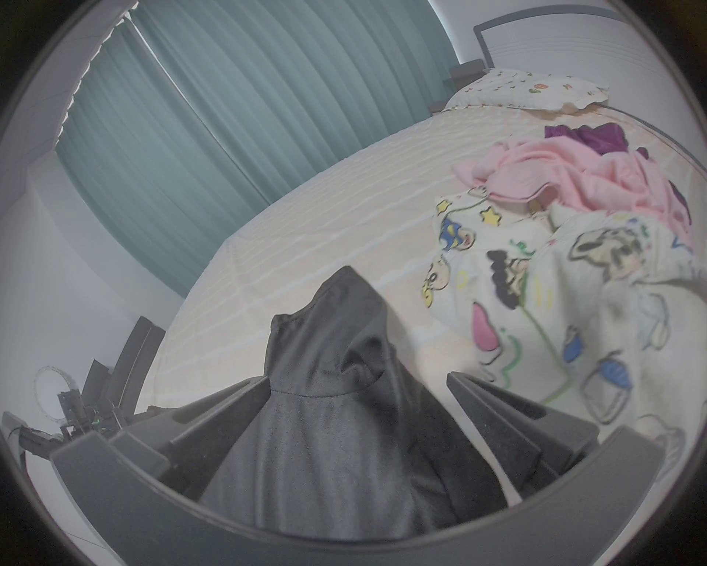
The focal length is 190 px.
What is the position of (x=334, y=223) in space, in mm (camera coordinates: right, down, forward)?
(-36, -119, 373)

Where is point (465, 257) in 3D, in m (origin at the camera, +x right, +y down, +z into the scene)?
(0.081, -0.019, 0.125)

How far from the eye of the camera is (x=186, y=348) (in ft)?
1.245

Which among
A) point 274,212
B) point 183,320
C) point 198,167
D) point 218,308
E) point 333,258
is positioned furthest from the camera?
point 198,167

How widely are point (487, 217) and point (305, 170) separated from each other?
4.427 ft

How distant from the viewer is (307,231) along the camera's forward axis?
42.0 centimetres

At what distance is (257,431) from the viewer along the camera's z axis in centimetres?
14.8

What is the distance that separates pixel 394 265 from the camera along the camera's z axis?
220 millimetres

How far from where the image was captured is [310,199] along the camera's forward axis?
24.22 inches

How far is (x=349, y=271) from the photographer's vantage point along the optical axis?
9.29 inches

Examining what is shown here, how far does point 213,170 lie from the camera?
3.487 feet

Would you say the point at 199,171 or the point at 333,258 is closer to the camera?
the point at 333,258

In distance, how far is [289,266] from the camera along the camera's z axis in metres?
0.348

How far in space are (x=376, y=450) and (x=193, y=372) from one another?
0.388m

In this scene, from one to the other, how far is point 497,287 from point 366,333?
0.105 metres

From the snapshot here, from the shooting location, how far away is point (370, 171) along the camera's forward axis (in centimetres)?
51.4

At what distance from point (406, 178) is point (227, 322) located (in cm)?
47.4

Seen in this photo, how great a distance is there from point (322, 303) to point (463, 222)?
0.172m

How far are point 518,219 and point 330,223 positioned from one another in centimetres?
32.3

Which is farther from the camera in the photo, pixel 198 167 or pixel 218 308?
pixel 198 167

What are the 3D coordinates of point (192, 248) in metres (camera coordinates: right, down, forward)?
(-1.535, -0.331, 1.479)

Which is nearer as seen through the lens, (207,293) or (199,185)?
(207,293)

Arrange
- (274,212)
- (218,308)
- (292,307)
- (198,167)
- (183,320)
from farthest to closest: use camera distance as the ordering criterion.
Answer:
(198,167) > (274,212) > (183,320) > (218,308) > (292,307)
